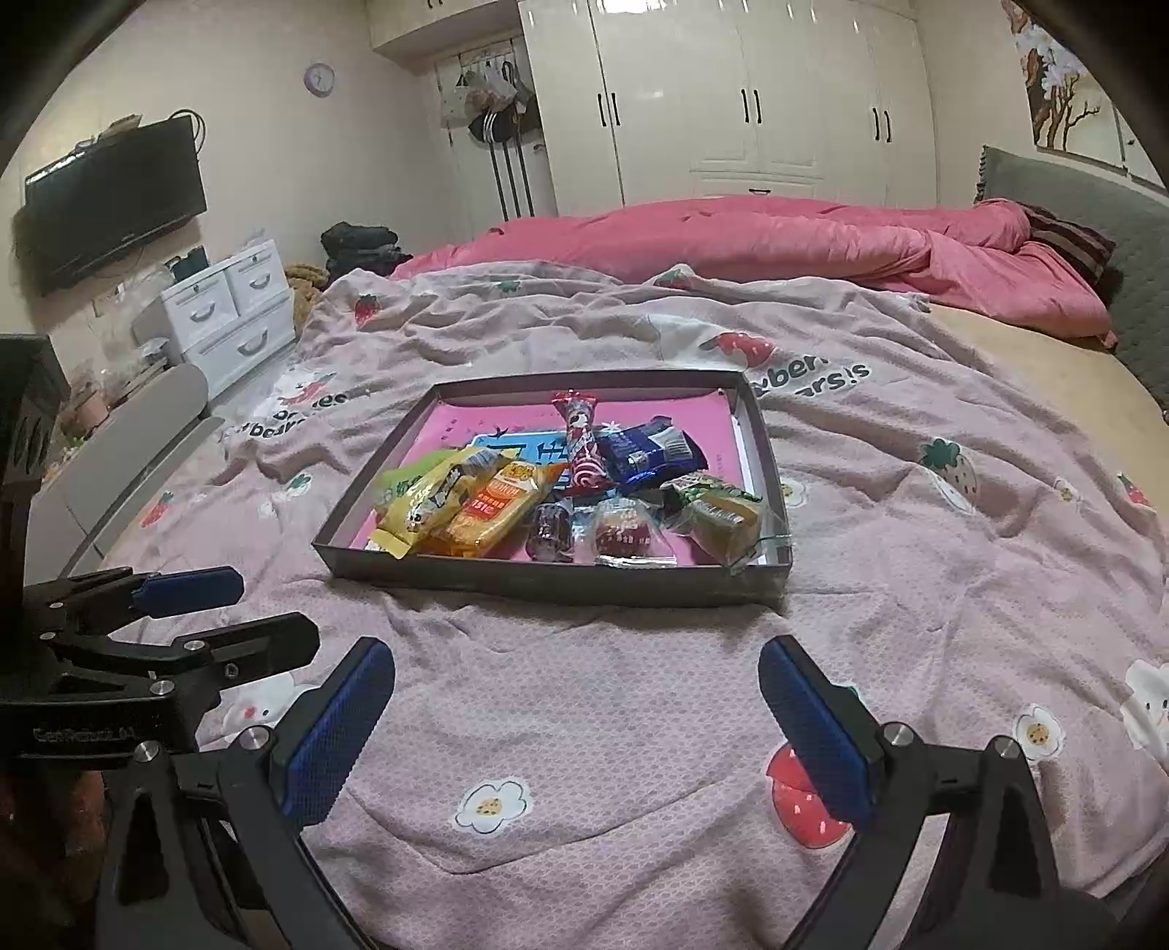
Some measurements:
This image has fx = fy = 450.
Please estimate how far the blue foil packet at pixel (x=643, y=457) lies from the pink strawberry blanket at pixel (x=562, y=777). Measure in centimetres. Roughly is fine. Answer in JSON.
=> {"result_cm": 20}
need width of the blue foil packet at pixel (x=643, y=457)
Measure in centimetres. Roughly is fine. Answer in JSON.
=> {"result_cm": 6}
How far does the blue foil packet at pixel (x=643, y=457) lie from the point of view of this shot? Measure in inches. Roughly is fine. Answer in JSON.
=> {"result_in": 11}
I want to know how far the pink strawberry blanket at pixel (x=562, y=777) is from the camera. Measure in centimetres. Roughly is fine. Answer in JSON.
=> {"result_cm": 18}
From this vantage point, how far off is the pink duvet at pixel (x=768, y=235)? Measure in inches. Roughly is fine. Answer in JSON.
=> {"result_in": 26}
